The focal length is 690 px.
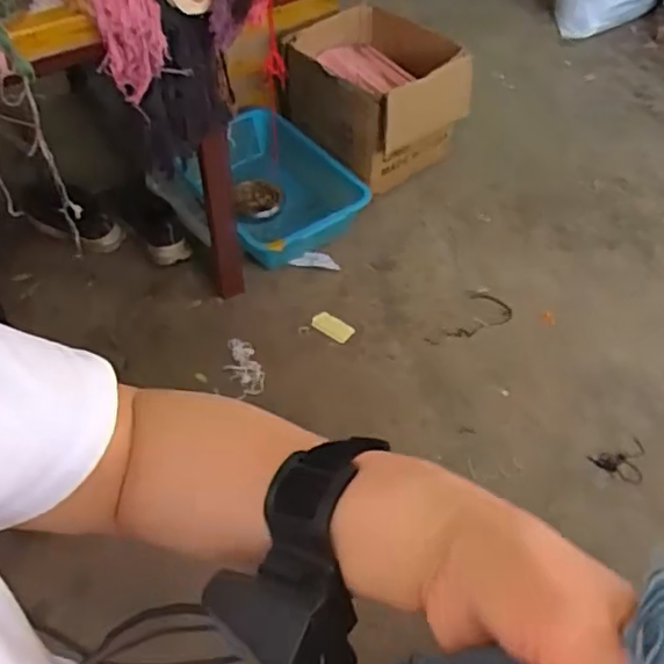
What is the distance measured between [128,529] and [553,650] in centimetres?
23.6

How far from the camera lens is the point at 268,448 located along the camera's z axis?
1.127 ft

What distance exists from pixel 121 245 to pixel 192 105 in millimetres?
565

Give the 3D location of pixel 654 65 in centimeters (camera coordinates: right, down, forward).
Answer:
(96.4, -79.8, 204.4)

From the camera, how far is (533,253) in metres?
1.574

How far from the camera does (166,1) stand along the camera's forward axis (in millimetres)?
908

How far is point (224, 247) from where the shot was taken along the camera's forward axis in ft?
4.974

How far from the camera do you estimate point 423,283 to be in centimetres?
150.4

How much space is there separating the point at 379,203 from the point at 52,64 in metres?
0.934

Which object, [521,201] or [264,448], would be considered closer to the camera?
[264,448]

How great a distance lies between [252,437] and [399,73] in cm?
142.5

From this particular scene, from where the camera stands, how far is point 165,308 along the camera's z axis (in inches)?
57.81

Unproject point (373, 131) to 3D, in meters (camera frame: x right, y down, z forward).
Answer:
(0.091, -0.443, 1.512)

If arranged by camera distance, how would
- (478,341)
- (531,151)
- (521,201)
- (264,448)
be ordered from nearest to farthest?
(264,448), (478,341), (521,201), (531,151)

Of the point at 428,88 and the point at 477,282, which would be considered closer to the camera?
the point at 428,88

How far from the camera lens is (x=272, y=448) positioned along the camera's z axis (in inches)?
13.51

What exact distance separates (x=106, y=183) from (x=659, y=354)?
4.288 feet

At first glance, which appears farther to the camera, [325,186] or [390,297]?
[325,186]

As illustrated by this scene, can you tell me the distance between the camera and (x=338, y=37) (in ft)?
5.397

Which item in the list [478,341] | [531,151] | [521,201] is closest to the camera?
[478,341]

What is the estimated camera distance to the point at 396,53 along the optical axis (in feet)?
5.436

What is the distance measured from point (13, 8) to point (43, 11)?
3.6 centimetres

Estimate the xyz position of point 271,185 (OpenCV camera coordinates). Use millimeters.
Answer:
(-148, -357, 1663)
